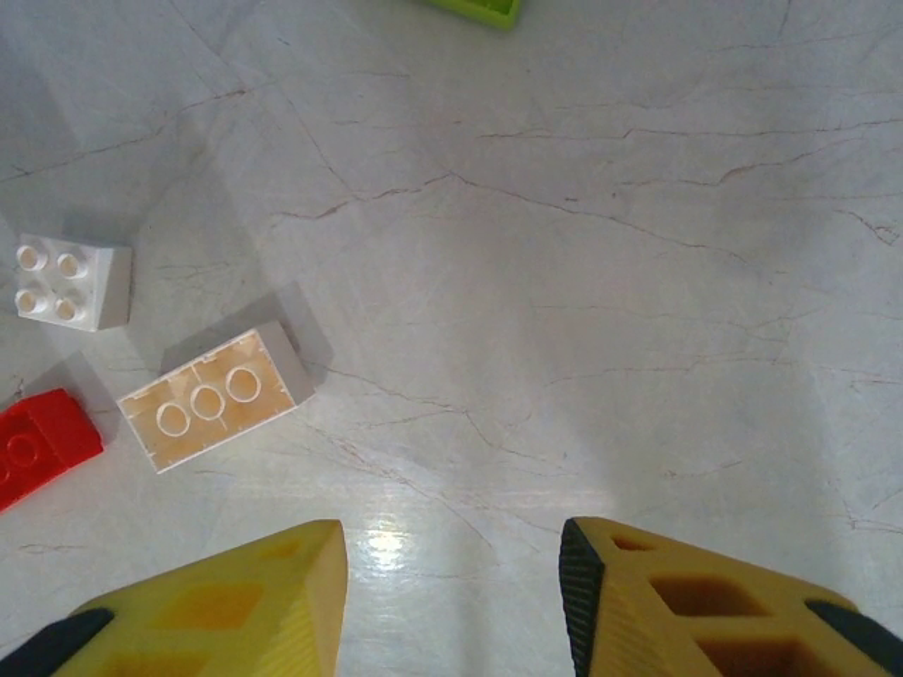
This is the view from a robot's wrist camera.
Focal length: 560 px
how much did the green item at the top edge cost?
Can't tell its price from the photo.
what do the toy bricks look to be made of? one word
Plastic
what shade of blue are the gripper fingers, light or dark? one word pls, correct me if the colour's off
Yellow
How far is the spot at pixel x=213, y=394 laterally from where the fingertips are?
Left 86 mm
